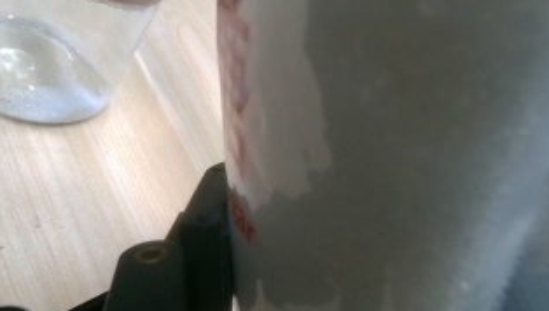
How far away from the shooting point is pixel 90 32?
0.15 m

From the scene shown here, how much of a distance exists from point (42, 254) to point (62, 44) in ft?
0.27

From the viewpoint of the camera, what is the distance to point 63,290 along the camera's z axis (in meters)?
0.14

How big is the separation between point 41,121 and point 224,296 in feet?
0.50

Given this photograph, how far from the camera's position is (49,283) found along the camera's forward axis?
0.14m

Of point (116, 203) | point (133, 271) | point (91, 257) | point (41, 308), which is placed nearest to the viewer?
point (133, 271)

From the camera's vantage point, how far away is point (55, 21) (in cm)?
14.6

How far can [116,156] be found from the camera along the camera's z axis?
19.8 cm

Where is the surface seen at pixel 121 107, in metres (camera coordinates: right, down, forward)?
(-0.088, -0.028, 0.221)

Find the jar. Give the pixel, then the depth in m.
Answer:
(44, 32), 0.149 m

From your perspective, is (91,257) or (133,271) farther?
(91,257)

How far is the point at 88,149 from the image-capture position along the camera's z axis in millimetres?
190

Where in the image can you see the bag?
[437,154]

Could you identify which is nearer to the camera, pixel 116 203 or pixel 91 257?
pixel 91 257

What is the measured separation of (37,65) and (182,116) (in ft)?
0.32

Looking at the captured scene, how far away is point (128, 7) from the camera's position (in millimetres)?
154

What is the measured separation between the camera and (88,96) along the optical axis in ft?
0.60

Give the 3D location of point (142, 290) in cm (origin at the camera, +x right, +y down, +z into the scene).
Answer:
(-2.1, 2.2, 6.1)

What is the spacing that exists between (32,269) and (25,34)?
0.09 m
